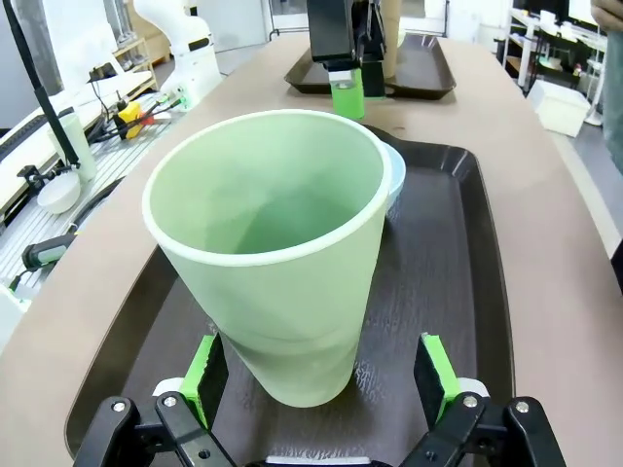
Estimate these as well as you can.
The spot at pixel (517, 68) and the pale green tumbler seen at (283, 264): which is further from the camera? the spot at pixel (517, 68)
I'm trying to tell which is farther from the camera, the spot at pixel (131, 37) or the spot at pixel (482, 380). the spot at pixel (131, 37)
If I'm looking through this camera, how far away is the spot at pixel (567, 88)? ~80.9 inches
Please determine whether the spot at pixel (183, 388) is closer to the camera than the spot at pixel (191, 306). Reply YES or NO. YES
